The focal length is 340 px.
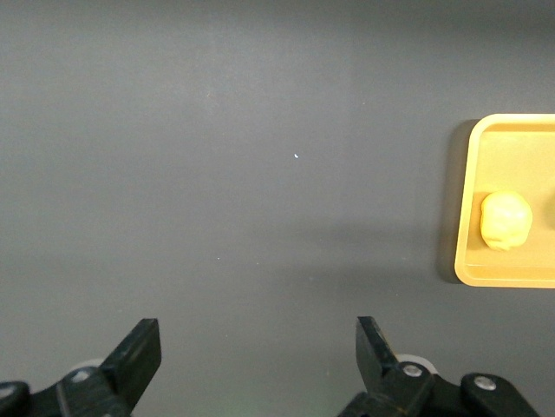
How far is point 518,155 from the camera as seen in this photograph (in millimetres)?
505

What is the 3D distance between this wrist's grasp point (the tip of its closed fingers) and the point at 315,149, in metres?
0.398

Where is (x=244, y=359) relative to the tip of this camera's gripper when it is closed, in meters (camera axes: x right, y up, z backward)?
(-0.054, -0.201, -0.436)

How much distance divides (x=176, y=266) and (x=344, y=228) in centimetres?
29.0

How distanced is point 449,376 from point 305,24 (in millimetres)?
629

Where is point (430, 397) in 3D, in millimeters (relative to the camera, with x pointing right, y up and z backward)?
(44, -54, -98)

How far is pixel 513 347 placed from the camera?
22.47 inches

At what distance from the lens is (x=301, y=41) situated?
49.3 centimetres

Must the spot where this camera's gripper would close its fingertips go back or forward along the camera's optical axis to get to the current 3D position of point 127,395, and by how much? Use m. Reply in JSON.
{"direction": "back", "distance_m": 0.044}

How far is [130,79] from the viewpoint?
1.693ft

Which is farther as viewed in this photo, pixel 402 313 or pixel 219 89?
pixel 402 313

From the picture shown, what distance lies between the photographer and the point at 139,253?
1.874 ft

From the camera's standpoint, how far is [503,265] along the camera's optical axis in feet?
1.767

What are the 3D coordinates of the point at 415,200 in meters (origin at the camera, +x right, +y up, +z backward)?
(0.215, 0.019, -0.530)

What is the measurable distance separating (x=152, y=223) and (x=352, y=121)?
0.363 meters

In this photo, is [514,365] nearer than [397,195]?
No

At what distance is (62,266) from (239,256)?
315 mm

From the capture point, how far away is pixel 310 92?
0.507 metres

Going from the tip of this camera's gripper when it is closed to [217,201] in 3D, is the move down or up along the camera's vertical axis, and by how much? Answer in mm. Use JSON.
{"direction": "up", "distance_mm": 79}

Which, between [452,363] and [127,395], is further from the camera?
[452,363]

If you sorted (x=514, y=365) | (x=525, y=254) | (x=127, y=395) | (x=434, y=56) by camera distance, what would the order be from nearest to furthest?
1. (x=127, y=395)
2. (x=434, y=56)
3. (x=525, y=254)
4. (x=514, y=365)

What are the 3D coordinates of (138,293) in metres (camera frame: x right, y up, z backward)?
(-0.249, -0.142, -0.586)

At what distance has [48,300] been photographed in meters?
0.597

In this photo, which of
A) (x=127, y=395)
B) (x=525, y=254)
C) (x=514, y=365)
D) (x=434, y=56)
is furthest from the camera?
(x=514, y=365)

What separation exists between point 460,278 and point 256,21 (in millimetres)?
499

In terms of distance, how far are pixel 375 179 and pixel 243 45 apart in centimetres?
28.6

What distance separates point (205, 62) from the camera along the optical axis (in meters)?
0.506
